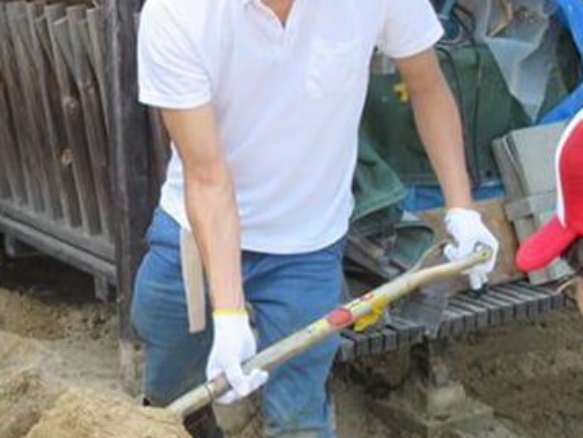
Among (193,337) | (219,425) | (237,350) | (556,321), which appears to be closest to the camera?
(237,350)

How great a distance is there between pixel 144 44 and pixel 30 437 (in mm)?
919

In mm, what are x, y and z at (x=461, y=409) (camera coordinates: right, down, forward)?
(608, 682, 4697)

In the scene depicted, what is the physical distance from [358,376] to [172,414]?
2.30 m

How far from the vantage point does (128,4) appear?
4.28 meters

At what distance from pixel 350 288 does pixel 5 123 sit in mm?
1856

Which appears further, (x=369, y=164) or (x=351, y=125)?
(x=369, y=164)

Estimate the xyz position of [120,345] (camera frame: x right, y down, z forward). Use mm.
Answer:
(-623, 460, 4750)

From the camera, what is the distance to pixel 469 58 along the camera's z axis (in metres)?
4.73

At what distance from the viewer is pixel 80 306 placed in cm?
562

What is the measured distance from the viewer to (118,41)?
169 inches

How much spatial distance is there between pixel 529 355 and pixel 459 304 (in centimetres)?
102

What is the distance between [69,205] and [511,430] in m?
1.90

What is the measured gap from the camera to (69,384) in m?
4.57

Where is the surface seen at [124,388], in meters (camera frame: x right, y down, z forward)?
(-0.58, 0.59, 4.57)

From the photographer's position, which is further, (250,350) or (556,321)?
(556,321)

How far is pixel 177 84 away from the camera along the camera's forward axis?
294 cm

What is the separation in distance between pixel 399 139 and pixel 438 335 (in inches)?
30.2

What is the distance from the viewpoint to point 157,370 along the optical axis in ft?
11.6

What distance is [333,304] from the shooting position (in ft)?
10.8

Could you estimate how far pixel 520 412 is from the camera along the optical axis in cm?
503

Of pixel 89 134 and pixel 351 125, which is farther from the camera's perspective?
pixel 89 134

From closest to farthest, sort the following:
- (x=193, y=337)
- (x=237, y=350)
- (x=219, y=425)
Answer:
(x=237, y=350) → (x=193, y=337) → (x=219, y=425)
